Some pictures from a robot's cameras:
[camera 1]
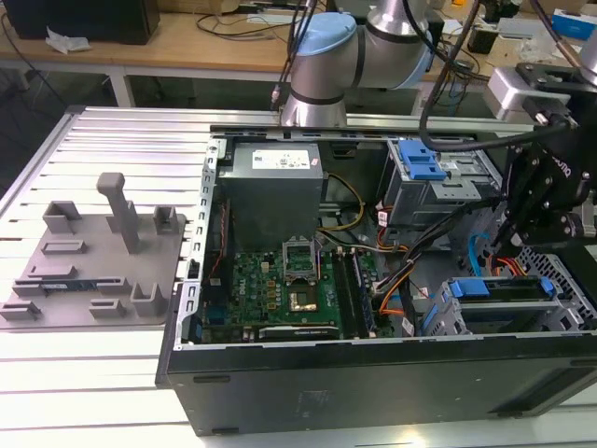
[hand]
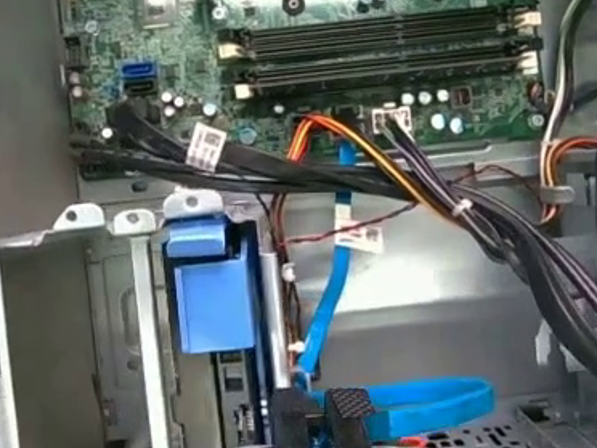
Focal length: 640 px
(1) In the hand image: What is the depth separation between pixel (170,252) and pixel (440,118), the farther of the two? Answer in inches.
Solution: 5.3 in.
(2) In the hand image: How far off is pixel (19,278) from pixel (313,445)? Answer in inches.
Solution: 5.8 in.
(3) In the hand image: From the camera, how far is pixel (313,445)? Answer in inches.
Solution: 6.0 in.
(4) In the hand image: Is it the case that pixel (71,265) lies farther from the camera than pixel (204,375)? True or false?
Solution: True.
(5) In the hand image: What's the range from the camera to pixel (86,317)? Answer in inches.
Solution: 13.0 in.
